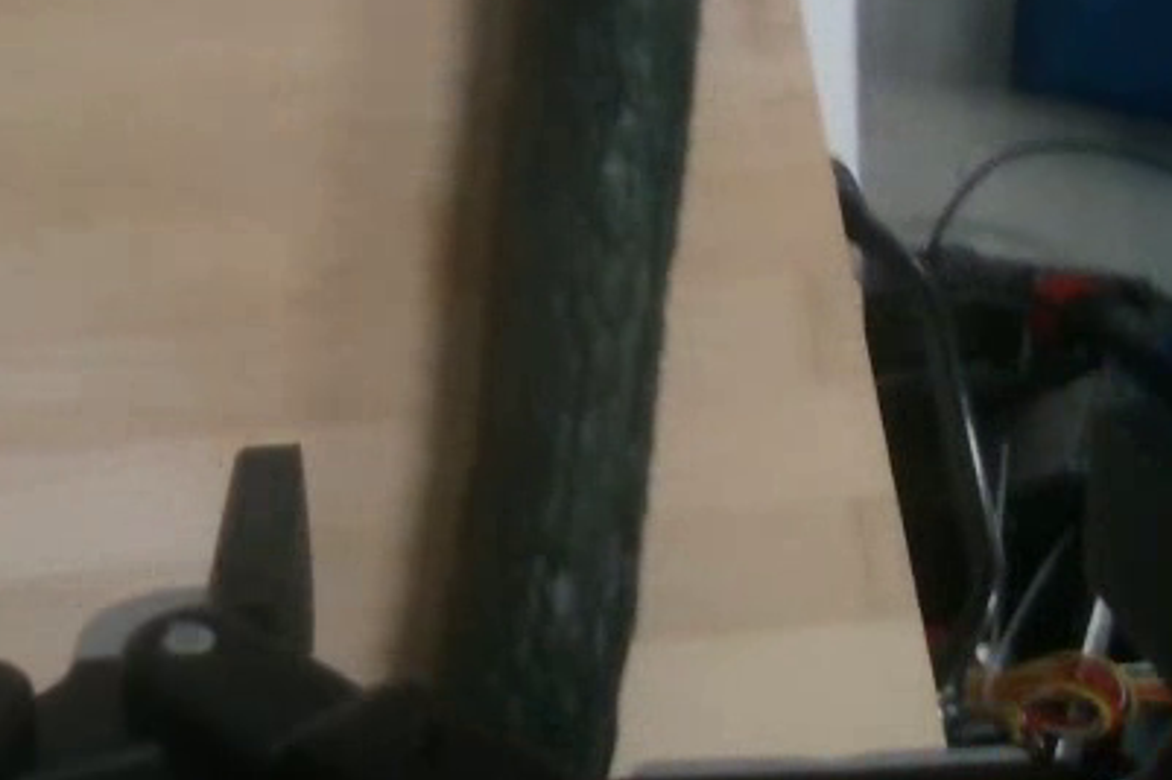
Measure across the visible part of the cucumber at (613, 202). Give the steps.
Real span ≈ 3.5 cm
Endpoints: (500, 190), (678, 209)
Span in pixels = √((678 - 500)² + (209 - 190)²) = 179 px
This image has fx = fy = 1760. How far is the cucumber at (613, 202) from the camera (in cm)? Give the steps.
Distance = focal length × real span / span in pixels = 1760 × 3.5 / 179 = 34.4 cm
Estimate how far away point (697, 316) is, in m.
0.365
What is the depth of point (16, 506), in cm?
33.9
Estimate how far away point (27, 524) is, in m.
0.338
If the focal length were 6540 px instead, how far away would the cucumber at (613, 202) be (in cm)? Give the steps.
Distance = focal length × real span / span in pixels = 6540 × 3.5 / 179 = 127.9 cm
